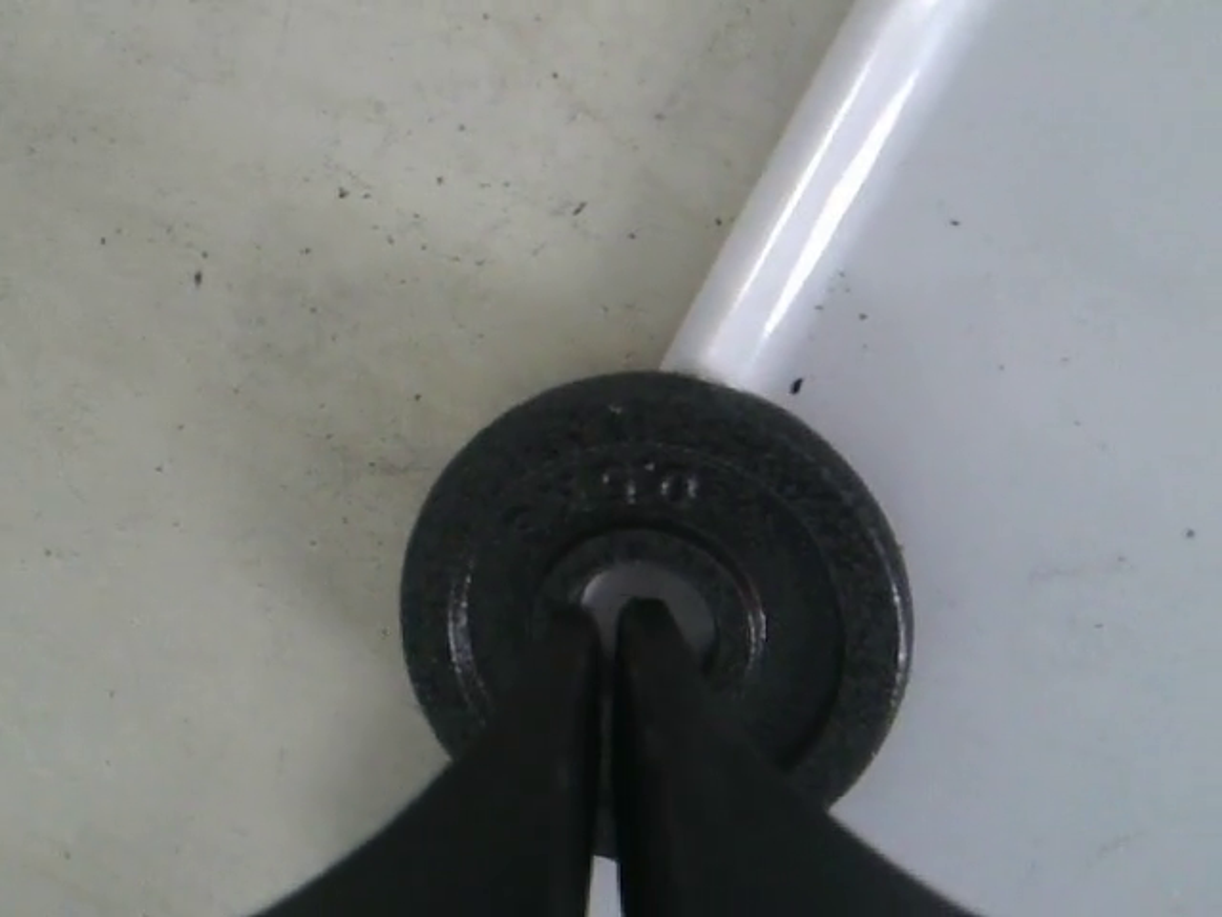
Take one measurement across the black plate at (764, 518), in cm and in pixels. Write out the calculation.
Actual size: about 9.0 cm
Opposite edges: (408, 542), (912, 610)
Size in pixels = sqrt((912 - 408)^2 + (610 - 542)^2) = 509 px
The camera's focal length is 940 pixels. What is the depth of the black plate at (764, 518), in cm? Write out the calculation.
Distance = focal length * actual size / size in pixels = 940 * 9.0 / 509 = 16.6 cm
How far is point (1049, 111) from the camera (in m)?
0.159
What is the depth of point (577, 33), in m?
0.182
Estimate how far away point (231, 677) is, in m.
0.223
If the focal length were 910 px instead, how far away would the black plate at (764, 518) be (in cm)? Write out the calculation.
Distance = focal length * actual size / size in pixels = 910 * 9.0 / 509 = 16.1 cm
